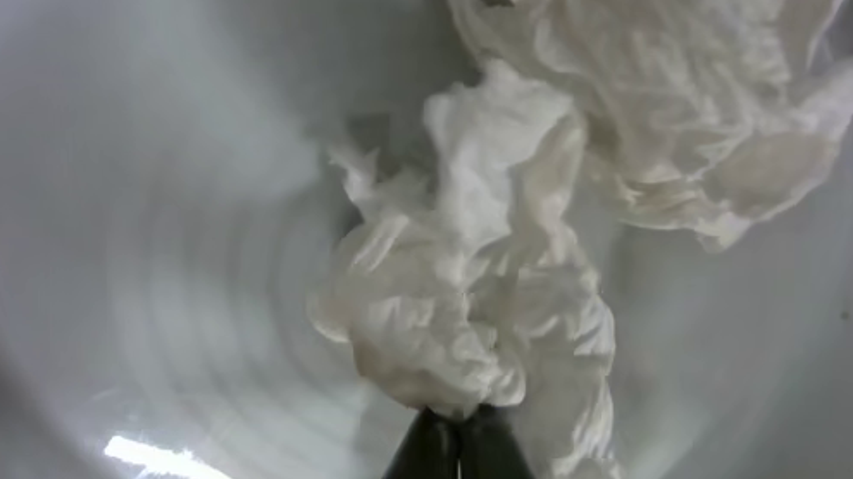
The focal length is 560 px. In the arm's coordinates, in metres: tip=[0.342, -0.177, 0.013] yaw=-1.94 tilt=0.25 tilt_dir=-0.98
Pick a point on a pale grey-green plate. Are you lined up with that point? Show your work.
Pale grey-green plate: at (102, 200)
Going straight down, the gripper lands at: (447, 363)
Error right in the image ≈ -0.059 m
Error up in the image ≈ 0.036 m
Image right, in the arm's axes = (cos(yaw), sin(yaw)) = (cos(-1.94), sin(-1.94)) = (-0.361, -0.933)
Image up, in the arm's axes = (-sin(yaw), cos(yaw)) = (0.933, -0.361)
Move = error right · image right + error up · image up = -0.059 · (-0.361, -0.933) + 0.036 · (0.933, -0.361) = (0.055, 0.042) m
New position = tip + move = (0.342, -0.177) + (0.055, 0.042) = (0.397, -0.135) m
Distance to move = √(0.055² + 0.042²) = 0.069 m
Lined up (within 0.02 m)? 0.069 ≥ 0.02, so no
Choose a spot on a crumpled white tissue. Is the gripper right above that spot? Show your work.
Crumpled white tissue: at (471, 278)
Going straight down, the gripper lands at: (447, 363)
Error right in the image ≈ 0.003 m
Error up in the image ≈ 0.023 m
Image right, in the arm's axes = (cos(yaw), sin(yaw)) = (cos(-1.94), sin(-1.94)) = (-0.361, -0.933)
Image up, in the arm's axes = (-sin(yaw), cos(yaw)) = (0.933, -0.361)
Move = error right · image right + error up · image up = 0.003 · (-0.361, -0.933) + 0.023 · (0.933, -0.361) = (0.020, -0.011) m
New position = tip + move = (0.342, -0.177) + (0.020, -0.011) = (0.362, -0.188) m
Distance to move = √(0.020² + (-0.011)²) = 0.023 m
Lined up (within 0.02 m)? 0.023 ≥ 0.02, so no
